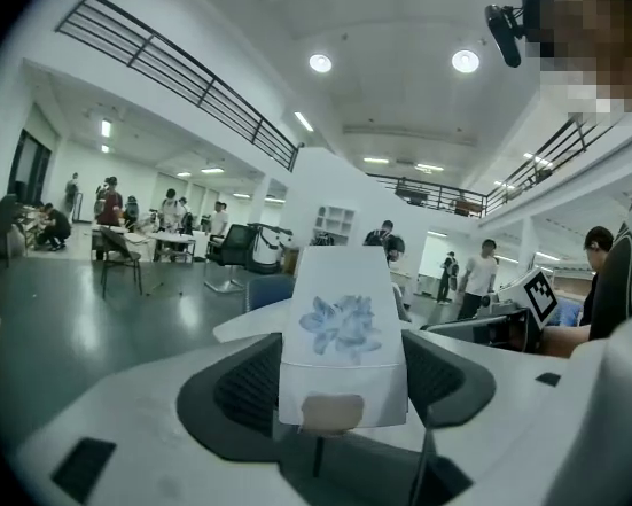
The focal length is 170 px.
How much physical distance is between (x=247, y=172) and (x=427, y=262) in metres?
6.206

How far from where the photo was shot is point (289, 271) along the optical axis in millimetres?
4105

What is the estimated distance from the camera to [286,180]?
4863 millimetres

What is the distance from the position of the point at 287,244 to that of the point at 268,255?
0.737 meters

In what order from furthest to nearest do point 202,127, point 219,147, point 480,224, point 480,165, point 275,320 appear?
1. point 480,165
2. point 480,224
3. point 219,147
4. point 202,127
5. point 275,320

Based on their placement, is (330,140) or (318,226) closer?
(318,226)

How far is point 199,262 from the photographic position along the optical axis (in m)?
3.415

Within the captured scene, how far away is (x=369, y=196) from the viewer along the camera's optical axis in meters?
3.859

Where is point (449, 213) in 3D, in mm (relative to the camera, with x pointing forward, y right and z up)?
(4303, 4029, 1200)

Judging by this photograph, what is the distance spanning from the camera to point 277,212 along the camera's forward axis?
23.744 feet

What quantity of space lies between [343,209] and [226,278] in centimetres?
288.7

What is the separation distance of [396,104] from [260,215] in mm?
5585

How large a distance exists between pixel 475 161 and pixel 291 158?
7.049m

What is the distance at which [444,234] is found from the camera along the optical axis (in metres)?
4.906

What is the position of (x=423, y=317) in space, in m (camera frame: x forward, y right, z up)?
(3.024, 2.173, -1.346)

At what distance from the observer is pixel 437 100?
10.946 feet

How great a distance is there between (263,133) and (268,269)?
11.132ft

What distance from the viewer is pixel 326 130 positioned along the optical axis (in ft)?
19.687

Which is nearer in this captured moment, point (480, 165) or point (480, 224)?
point (480, 224)

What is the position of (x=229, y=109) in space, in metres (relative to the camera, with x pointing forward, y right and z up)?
(2.798, -1.846, 2.886)

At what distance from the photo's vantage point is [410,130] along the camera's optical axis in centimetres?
511.4

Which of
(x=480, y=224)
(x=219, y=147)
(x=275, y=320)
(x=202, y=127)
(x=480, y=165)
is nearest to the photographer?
(x=275, y=320)

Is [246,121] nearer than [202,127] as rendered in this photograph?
No
